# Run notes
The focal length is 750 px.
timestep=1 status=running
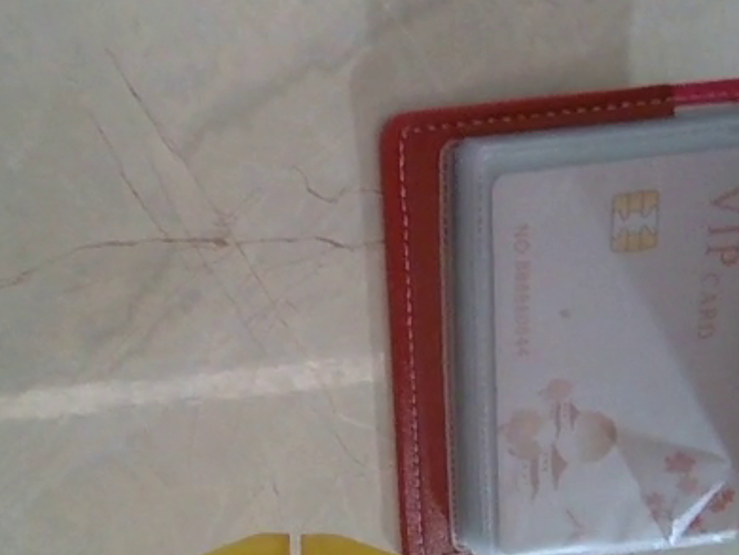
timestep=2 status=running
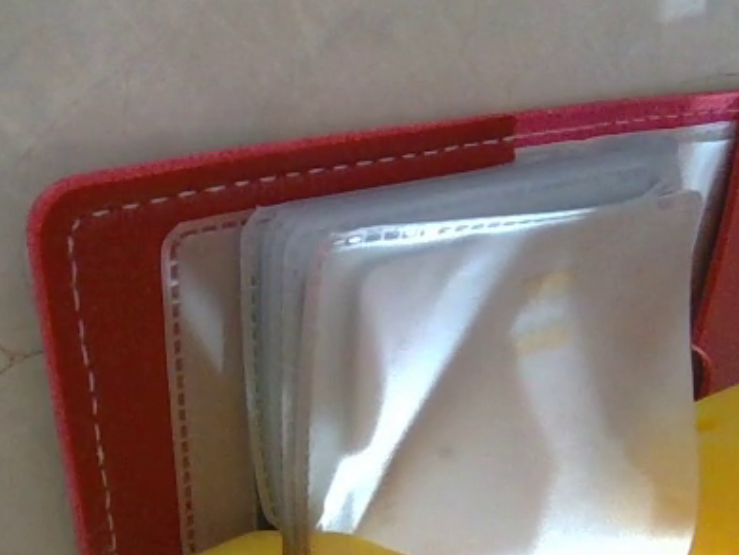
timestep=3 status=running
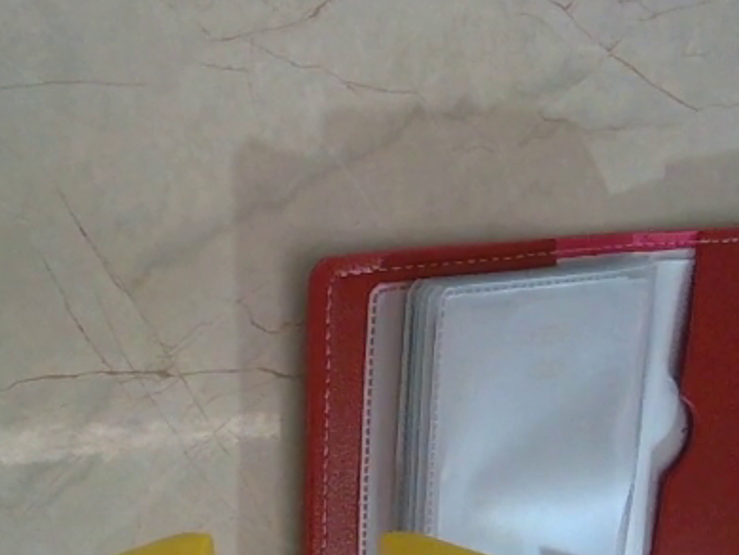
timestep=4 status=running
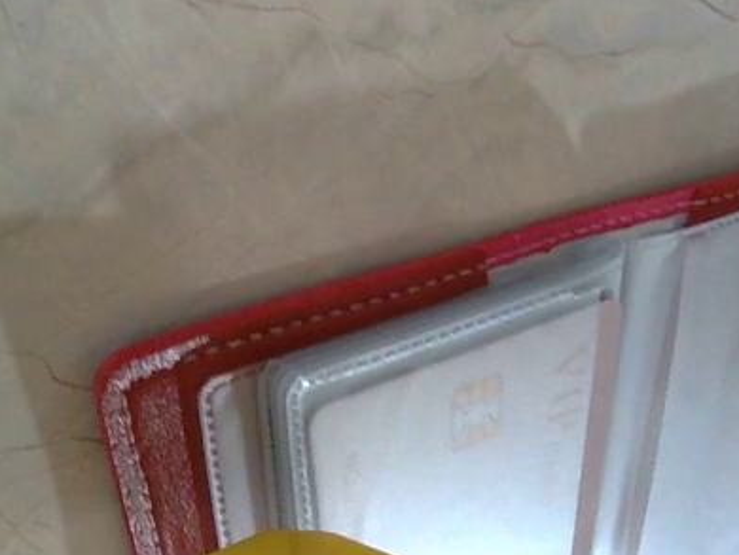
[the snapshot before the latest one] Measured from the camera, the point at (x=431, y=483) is 15.1cm away.
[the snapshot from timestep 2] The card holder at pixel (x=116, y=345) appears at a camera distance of 7.6cm.
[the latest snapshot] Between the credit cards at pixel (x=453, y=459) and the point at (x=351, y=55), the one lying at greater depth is the credit cards at pixel (x=453, y=459).
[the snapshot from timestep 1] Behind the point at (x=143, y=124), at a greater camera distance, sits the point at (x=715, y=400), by 3.7cm.
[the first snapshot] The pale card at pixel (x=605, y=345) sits 15.2cm from the camera.
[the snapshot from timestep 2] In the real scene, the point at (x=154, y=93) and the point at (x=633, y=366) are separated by 7.3cm, point to point.
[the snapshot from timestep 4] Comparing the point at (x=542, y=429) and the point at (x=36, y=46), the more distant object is the point at (x=542, y=429).
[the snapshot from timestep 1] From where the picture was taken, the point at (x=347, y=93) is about 13.6cm away.
